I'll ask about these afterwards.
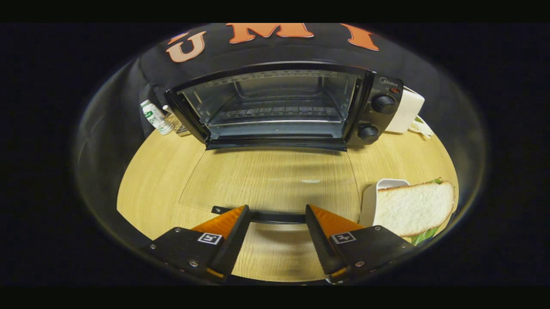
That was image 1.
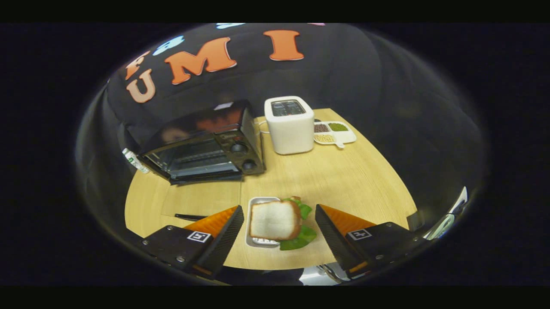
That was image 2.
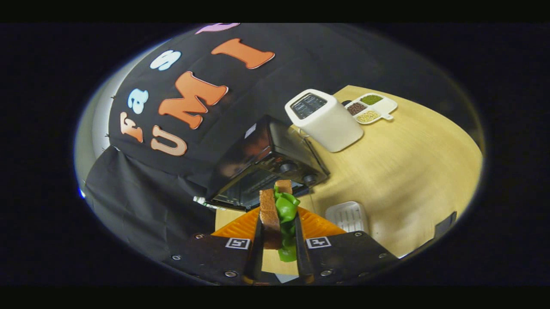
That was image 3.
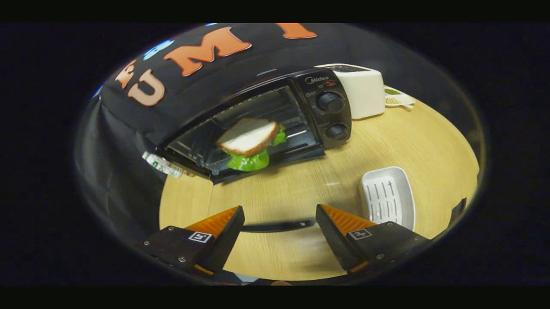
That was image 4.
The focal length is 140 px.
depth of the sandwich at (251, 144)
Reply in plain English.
Looks like 229 millimetres.
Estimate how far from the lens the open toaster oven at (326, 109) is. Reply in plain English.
Looks like 175 millimetres.
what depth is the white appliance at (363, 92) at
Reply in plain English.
Approximately 215 millimetres.
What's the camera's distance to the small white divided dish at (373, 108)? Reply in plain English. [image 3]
Approximately 321 millimetres.
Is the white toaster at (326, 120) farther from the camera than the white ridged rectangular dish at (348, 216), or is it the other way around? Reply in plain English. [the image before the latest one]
I'd go with the white toaster.
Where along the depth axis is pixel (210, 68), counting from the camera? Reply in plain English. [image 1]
150 millimetres or so.
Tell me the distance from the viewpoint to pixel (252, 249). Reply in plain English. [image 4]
It's about 234 millimetres away.
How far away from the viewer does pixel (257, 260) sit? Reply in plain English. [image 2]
It's 234 millimetres away.
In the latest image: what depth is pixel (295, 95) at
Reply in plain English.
Looks like 169 millimetres.
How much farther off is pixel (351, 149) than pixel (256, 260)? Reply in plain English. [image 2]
The gap is 167 millimetres.
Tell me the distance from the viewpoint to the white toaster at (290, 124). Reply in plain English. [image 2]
326 millimetres or so.
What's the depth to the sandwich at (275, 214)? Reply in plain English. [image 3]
Its depth is about 116 millimetres.
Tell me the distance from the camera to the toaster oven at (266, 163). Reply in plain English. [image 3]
About 271 millimetres from the camera.
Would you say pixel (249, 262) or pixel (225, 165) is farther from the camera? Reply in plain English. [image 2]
Pixel (225, 165) is the farther one.
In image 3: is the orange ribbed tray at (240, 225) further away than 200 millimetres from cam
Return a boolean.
false
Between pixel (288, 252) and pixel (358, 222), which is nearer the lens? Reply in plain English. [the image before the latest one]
Should be pixel (288, 252).
